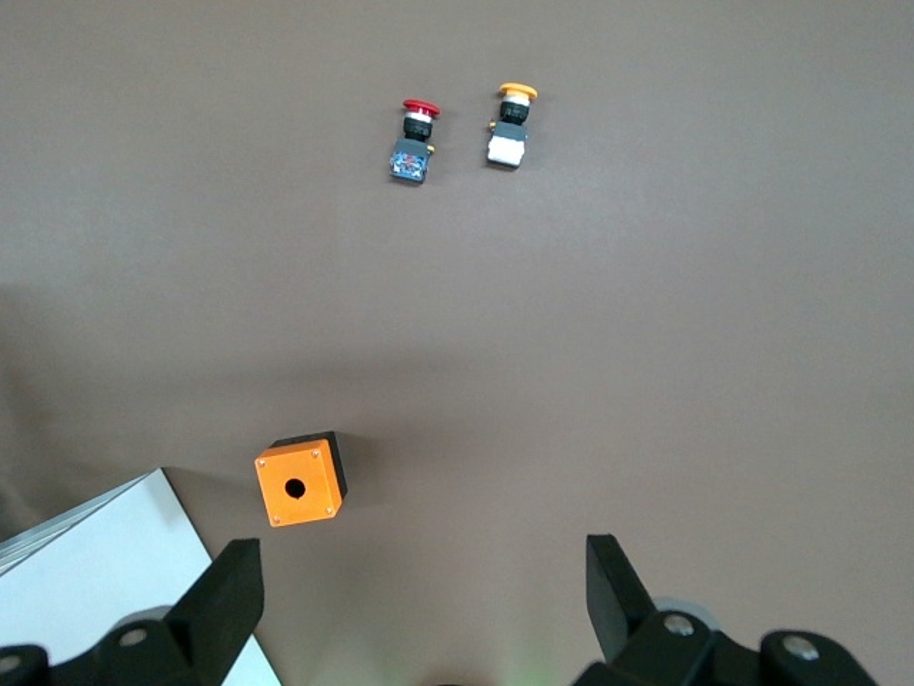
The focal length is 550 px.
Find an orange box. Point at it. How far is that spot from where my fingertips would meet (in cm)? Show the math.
Where the fingertips would meet: at (423, 546), depth ≈ 16.4 cm
Orange box: at (300, 472), depth ≈ 58.1 cm
Ahead = object depth - fingertip depth = 58.1 - 16.4 = 41.7 cm
Right of the fingertips ≈ -15.7 cm
Down from the fingertips ≈ 7.4 cm
Total distance = √(ahead² + right² + down²) = √(41.7² + (-15.7)² + 7.4²) = 45.2 cm
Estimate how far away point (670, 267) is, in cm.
60.2
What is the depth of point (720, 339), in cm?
61.4
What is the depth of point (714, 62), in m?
0.567
